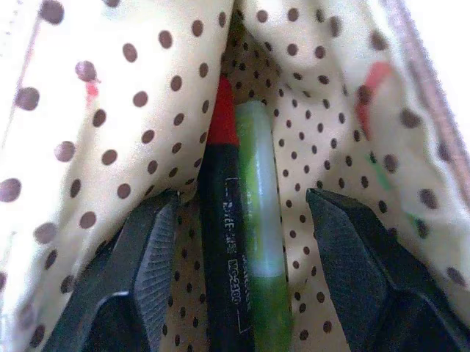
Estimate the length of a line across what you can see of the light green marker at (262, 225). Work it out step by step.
True span ≈ 1.6 cm
Endpoints: (245, 228), (280, 224)
Apparent span = √((280 − 245)² + (228 − 224)²) = 35 px
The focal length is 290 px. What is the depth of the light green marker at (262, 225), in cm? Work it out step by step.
Depth = focal length × true span ÷ apparent span = 290 × 1.6 ÷ 35 = 13.3 cm
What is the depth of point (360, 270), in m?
0.068
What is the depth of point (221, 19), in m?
0.082
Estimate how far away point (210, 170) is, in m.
0.118
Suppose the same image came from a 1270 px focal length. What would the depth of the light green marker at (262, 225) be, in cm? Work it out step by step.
Depth = focal length × true span ÷ apparent span = 1270 × 1.6 ÷ 35 = 58.1 cm
